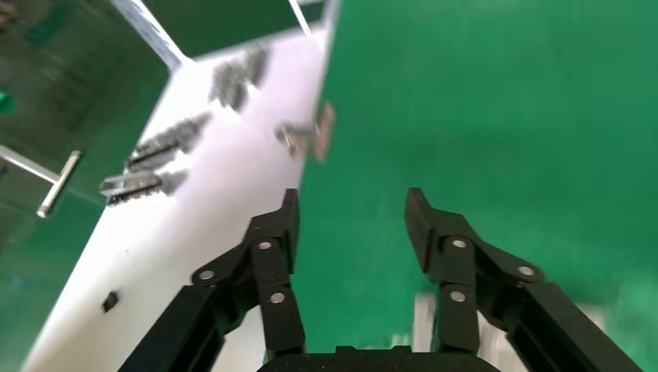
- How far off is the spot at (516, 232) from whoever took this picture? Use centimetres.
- Looks like 28.3 cm.
